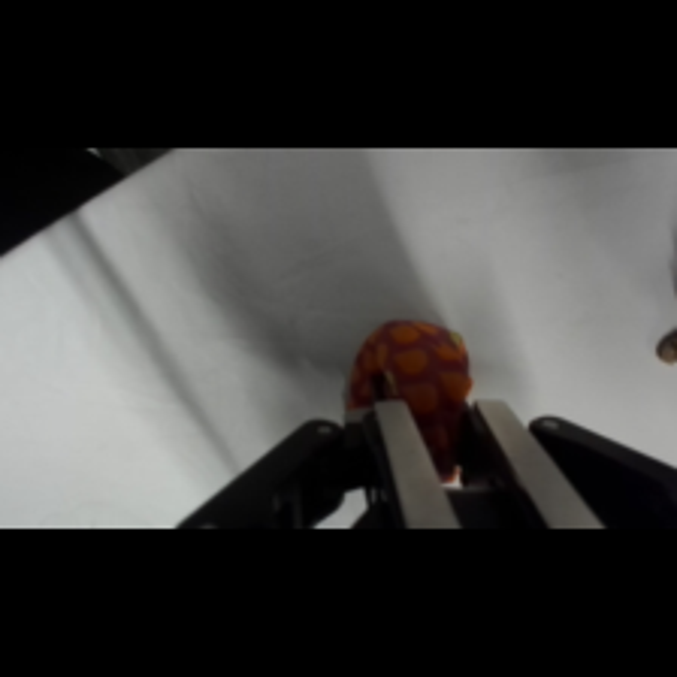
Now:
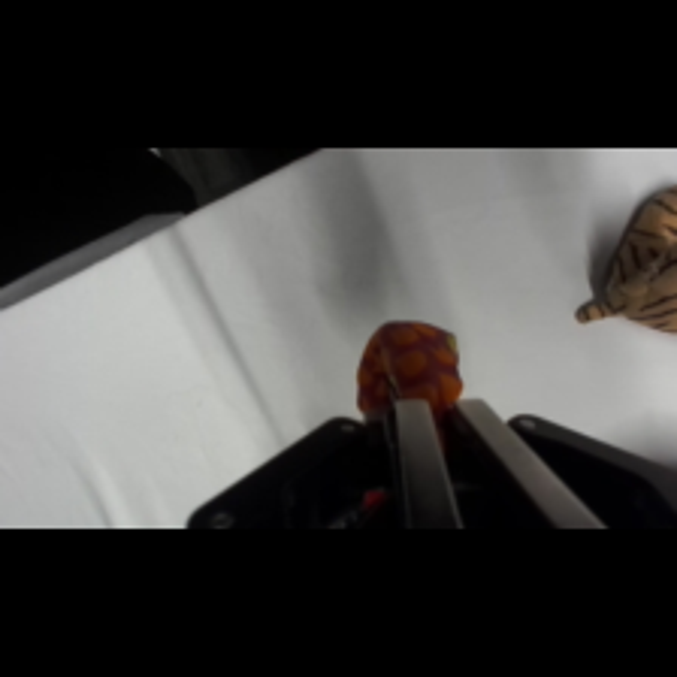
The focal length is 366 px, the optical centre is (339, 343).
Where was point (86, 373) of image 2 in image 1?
out of view
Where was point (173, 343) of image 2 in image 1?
[35, 446]
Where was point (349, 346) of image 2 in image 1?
hidden
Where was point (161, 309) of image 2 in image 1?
[5, 398]
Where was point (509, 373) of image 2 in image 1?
hidden
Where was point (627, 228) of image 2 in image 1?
out of view
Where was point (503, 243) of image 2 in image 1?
[548, 248]
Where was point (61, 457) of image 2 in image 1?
out of view
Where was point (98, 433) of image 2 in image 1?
out of view
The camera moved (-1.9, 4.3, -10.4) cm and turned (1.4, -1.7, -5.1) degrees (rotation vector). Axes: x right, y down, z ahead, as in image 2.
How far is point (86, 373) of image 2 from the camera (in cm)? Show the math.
Same point in image 1: out of view, so can't triangulate
Estimated depth ≈ 29.8 cm
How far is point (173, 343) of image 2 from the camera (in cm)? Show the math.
Same point in image 1: (35, 446)
Lens distortion: small
Corrected for the turn = (35, 446) rotated by (-1.4, 1.7, 5.1) degrees = (43, 427)
Disparity in x = 43 − 173 = -130 px
Pixels from centre = 43 − 339 = -296 px
Depth = (focal length × move right − pixels from centre × move ahead) ÷ disparity = (366 × (-1.9) − (-296) × (-10.4)) ÷ (-130) = (-695.4 − 3078.4) ÷ (-130) = -3773.8 ÷ (-130) = 29.0 cm
